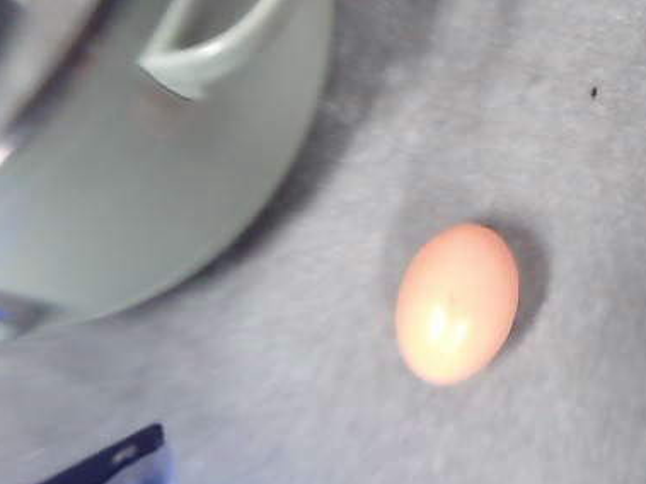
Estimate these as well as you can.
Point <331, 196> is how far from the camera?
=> Point <331, 196> sits about 13.0 inches away.
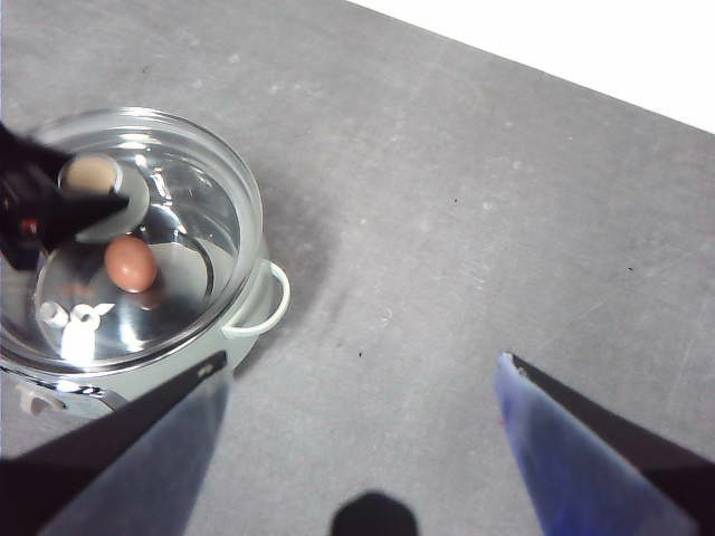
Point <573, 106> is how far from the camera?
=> Point <573, 106> sits about 28.7 inches away.
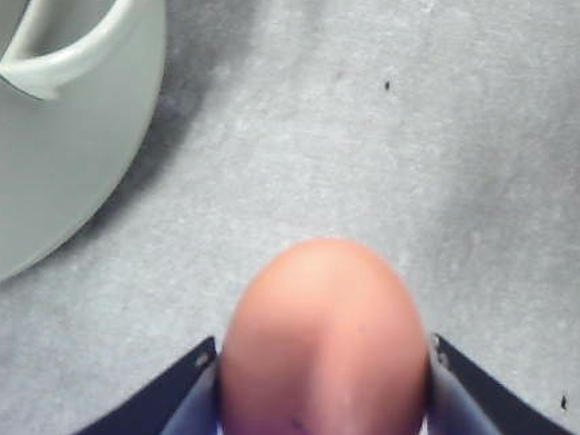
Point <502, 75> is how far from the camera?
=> Point <502, 75> sits about 11.3 inches away.
